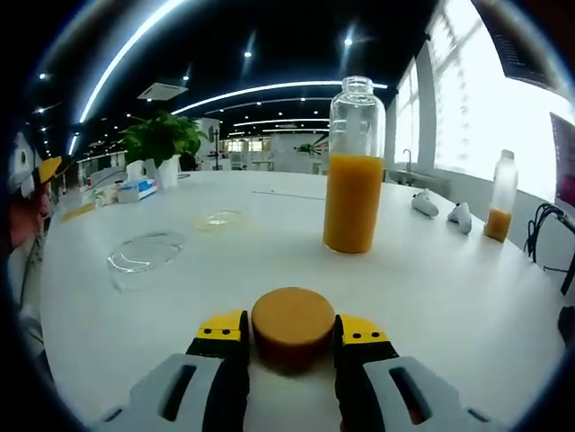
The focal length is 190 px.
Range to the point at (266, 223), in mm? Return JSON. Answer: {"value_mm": 305}
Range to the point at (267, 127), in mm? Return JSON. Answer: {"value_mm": 4916}
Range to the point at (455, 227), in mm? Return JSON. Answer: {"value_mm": 324}
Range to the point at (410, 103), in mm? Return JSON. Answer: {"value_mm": 2344}
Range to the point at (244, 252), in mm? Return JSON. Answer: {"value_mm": 215}
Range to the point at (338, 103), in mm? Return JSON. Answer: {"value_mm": 179}
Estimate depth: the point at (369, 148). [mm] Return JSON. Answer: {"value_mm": 182}
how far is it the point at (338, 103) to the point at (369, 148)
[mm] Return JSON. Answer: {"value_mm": 63}
